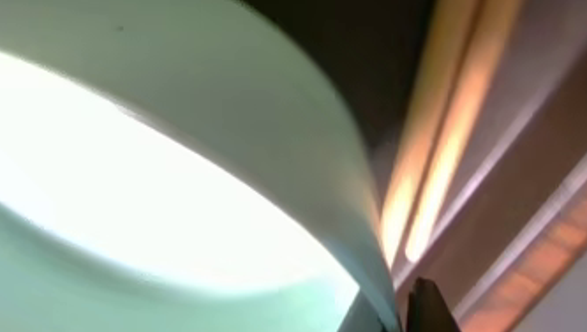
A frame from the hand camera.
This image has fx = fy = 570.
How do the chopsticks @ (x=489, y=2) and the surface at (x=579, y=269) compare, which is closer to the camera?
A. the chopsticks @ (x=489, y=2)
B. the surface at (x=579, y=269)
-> A
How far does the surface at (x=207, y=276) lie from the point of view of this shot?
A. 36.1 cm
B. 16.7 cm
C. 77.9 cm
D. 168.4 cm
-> B
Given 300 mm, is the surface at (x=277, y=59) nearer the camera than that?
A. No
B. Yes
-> B
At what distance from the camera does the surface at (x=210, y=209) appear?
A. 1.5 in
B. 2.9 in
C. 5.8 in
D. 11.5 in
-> C
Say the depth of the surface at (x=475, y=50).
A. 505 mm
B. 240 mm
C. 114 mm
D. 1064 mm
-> C
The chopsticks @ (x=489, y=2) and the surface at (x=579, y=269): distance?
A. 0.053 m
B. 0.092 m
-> B
